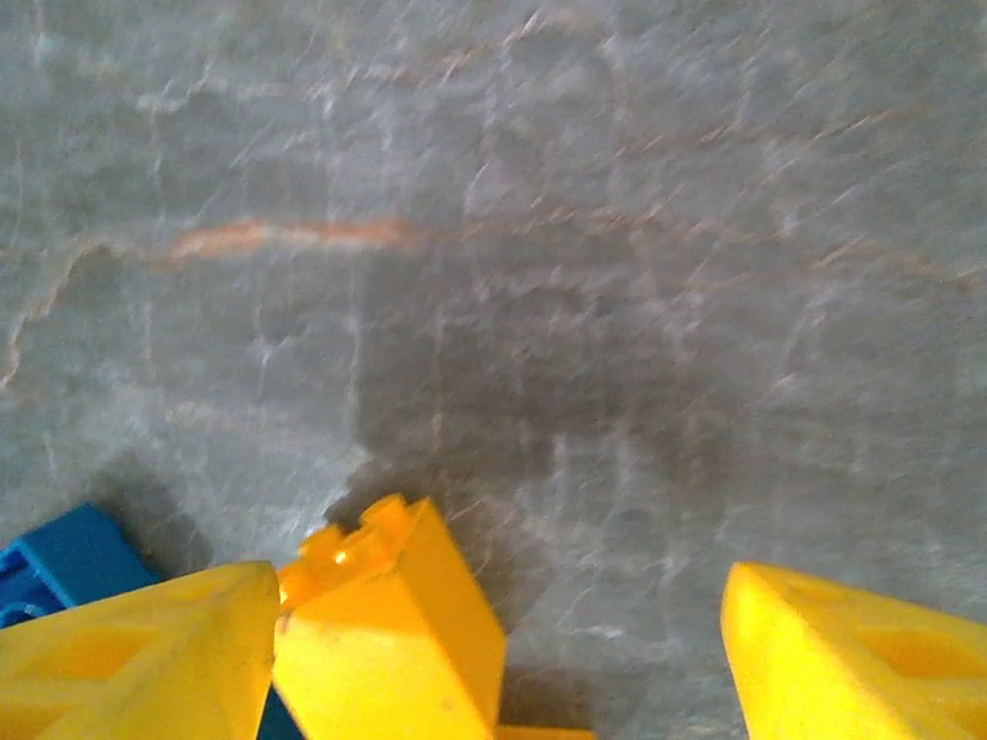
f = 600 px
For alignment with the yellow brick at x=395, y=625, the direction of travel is left.
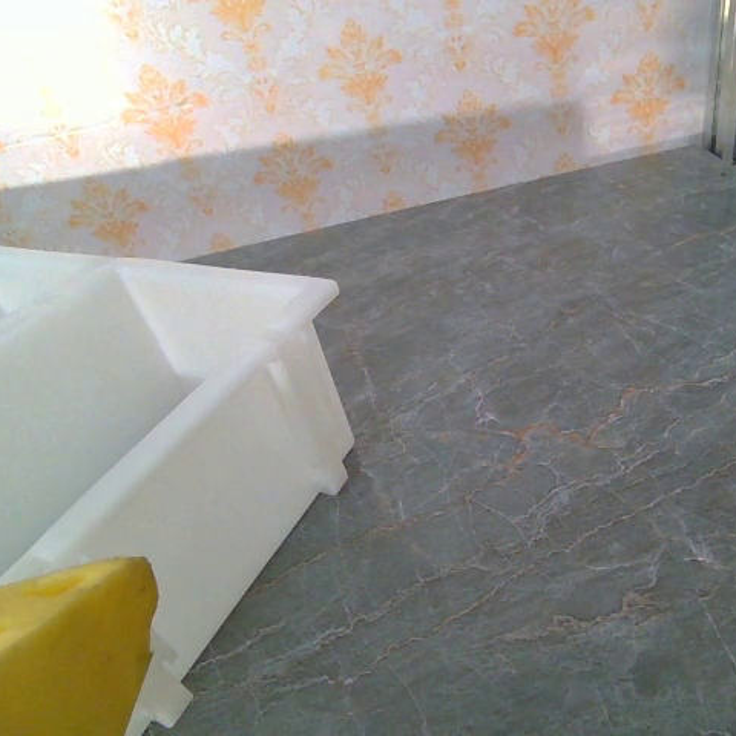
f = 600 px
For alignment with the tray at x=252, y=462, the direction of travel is left.
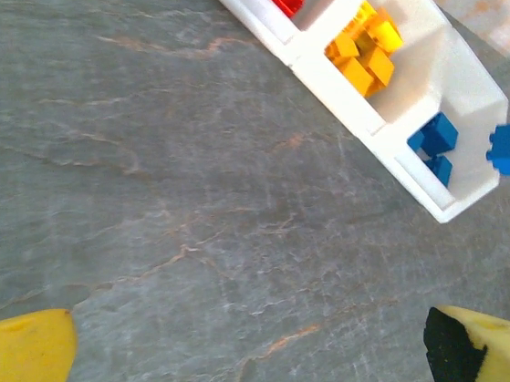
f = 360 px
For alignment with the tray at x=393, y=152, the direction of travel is right.
